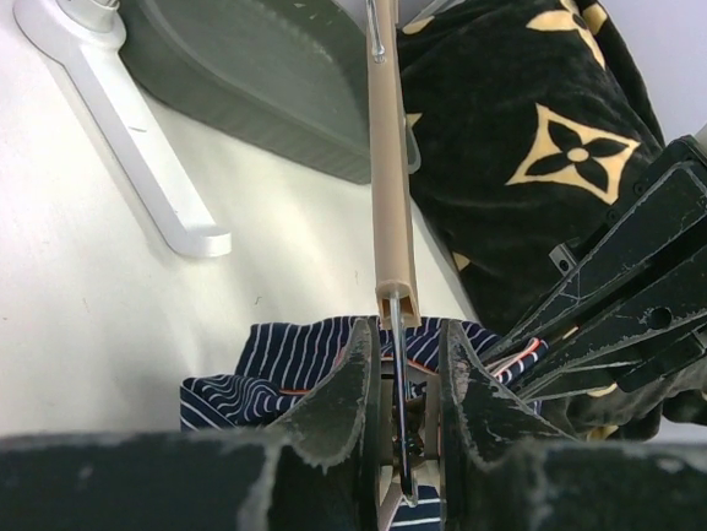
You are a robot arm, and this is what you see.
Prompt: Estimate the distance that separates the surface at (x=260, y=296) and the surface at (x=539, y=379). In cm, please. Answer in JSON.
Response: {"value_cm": 25.3}

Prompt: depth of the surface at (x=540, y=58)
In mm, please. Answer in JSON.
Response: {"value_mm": 619}

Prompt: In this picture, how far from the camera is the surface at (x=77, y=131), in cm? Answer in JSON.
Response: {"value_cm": 35.6}

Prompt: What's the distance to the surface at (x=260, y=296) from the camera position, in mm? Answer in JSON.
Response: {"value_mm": 404}

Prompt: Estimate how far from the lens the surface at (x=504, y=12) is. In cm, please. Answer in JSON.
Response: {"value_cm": 64.9}

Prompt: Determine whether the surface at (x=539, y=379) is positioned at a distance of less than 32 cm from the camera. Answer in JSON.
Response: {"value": true}

